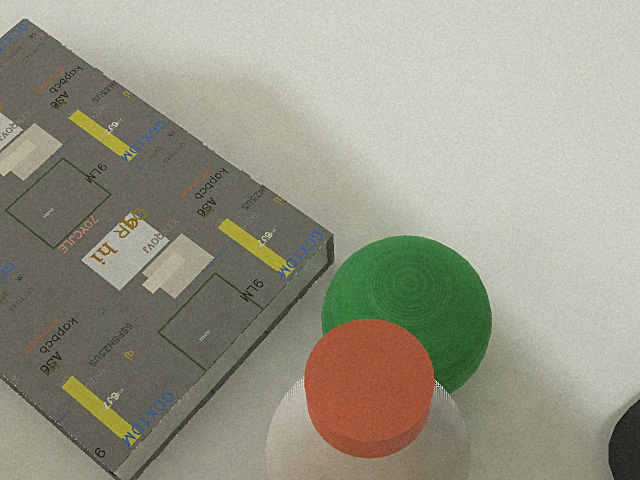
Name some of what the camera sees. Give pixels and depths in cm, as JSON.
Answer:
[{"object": "ball", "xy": [417, 301], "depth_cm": 37.3}]

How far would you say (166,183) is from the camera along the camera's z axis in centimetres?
44.7

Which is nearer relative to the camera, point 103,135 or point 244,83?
point 103,135

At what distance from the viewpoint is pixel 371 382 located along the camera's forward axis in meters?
0.24

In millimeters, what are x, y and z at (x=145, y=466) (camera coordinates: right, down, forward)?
(-70, 91, 413)

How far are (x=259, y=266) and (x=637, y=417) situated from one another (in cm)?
16.3

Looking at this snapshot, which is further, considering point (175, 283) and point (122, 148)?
point (122, 148)

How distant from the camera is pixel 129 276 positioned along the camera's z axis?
426mm

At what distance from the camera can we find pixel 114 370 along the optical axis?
40.7cm

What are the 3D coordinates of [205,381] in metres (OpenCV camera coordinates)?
(-0.046, 0.057, 0.417)

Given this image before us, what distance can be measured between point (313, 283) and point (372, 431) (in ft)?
0.72

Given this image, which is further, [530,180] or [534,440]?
[530,180]

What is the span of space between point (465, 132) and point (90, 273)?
0.19 meters

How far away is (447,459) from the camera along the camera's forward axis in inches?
10.55

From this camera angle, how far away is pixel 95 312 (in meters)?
0.42

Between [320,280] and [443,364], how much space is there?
0.09 metres

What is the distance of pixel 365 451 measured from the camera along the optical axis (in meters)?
0.24

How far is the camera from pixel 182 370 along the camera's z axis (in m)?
0.41
